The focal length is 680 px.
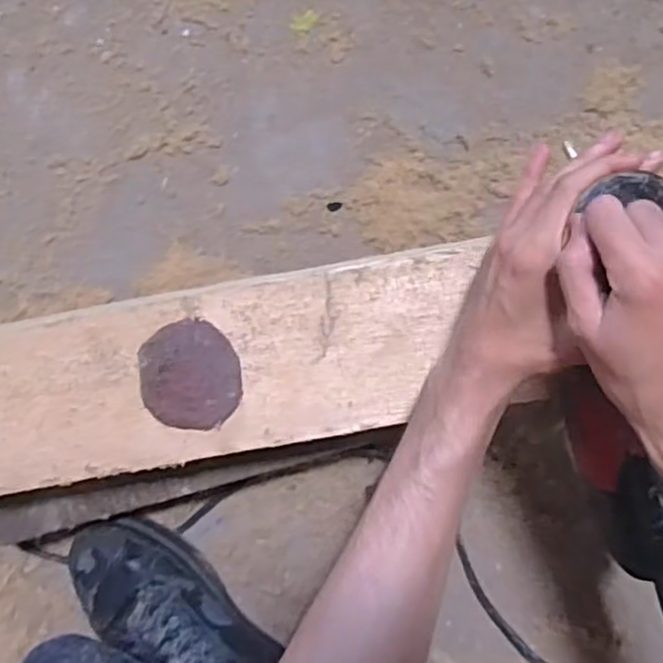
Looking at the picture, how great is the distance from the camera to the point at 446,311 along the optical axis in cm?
50.5

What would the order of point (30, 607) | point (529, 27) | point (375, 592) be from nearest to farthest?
point (375, 592) < point (529, 27) < point (30, 607)

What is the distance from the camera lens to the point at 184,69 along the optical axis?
623 millimetres

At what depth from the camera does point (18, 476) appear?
540 millimetres

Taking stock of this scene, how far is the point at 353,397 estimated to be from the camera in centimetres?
52.0

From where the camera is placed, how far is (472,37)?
60.7 centimetres

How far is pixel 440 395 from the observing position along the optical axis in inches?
16.37

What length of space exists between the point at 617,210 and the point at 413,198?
28.9 centimetres

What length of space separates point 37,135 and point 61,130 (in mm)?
24

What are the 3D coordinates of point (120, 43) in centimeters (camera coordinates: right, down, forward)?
(-20.3, -27.7, 62.3)

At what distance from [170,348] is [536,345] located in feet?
0.840

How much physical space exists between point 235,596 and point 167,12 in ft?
1.805

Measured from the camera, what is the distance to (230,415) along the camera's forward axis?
0.524 metres

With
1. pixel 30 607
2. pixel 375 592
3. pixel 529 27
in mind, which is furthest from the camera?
pixel 30 607

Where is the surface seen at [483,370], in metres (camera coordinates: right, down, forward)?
(0.089, 0.021, 0.407)

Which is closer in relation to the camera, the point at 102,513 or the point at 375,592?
the point at 375,592

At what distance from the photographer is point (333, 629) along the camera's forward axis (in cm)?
35.2

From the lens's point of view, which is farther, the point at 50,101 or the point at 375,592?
the point at 50,101

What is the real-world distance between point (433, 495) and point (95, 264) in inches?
16.17

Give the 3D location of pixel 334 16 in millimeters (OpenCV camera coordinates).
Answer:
(3, -300, 614)

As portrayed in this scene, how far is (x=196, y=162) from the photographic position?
24.73 inches

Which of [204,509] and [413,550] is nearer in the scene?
[413,550]

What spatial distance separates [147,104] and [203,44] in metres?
0.079
